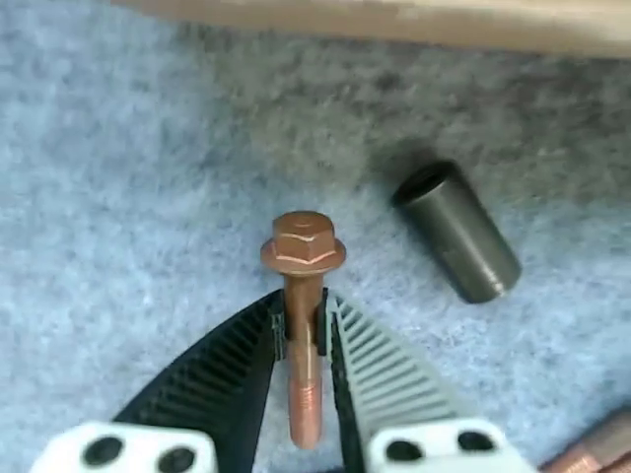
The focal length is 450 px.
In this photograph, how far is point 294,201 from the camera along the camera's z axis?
11.3cm

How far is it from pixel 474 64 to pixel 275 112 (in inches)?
1.82

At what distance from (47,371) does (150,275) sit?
4.6 centimetres

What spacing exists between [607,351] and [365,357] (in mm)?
80

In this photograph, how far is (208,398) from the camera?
0.09 meters

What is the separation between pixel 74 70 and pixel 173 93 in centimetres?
2.2

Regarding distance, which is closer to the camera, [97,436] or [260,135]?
[97,436]

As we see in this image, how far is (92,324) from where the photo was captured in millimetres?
125

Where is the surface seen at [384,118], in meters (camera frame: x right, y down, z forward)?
(0.018, -0.026, 0.105)

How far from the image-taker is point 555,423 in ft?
0.45

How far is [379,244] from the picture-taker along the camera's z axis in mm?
117

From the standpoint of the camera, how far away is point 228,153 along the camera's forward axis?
4.25 inches

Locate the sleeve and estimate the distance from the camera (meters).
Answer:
(456, 233), 0.103 meters

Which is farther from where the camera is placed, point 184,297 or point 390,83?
point 184,297

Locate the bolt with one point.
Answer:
(303, 296)

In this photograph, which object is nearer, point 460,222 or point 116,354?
point 460,222

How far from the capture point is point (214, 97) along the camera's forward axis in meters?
0.10

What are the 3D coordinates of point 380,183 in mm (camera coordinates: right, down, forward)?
(18, -12, 111)

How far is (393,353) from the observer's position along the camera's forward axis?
9.6 cm
